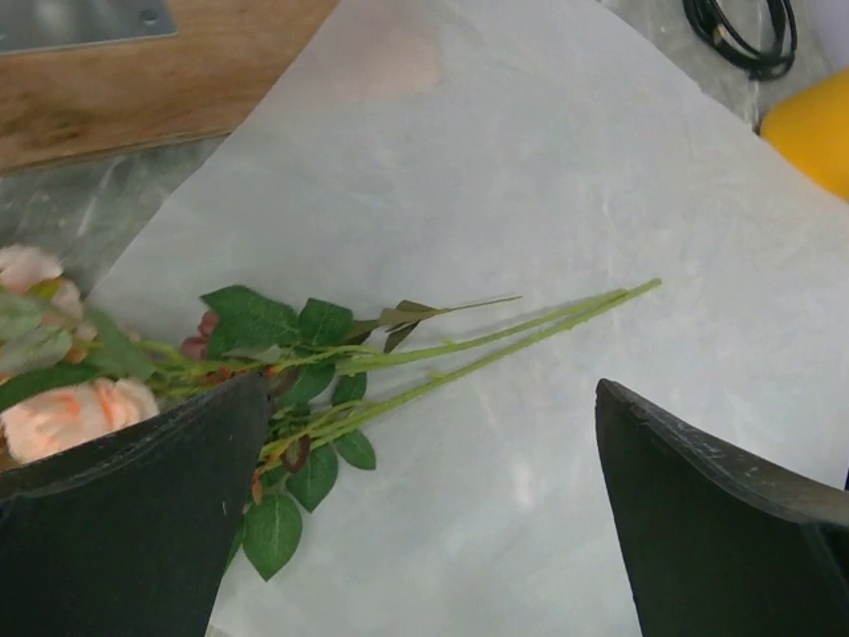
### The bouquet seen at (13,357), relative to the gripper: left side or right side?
Left.

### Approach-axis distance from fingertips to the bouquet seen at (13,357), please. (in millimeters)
57 millimeters.

